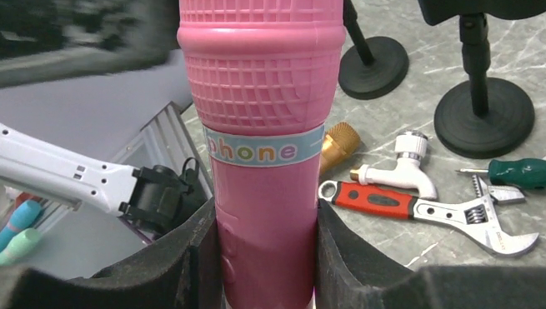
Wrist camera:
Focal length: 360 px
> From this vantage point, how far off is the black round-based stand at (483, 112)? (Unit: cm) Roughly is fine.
42 centimeters
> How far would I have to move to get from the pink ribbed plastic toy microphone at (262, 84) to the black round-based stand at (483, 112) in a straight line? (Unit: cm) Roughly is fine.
42 centimeters
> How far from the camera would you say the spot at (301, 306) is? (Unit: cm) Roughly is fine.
12 centimeters
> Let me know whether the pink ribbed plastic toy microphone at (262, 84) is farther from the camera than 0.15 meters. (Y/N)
N
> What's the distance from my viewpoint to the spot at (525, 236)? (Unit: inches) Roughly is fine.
14 inches
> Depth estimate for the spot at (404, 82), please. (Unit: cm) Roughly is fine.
52 centimeters
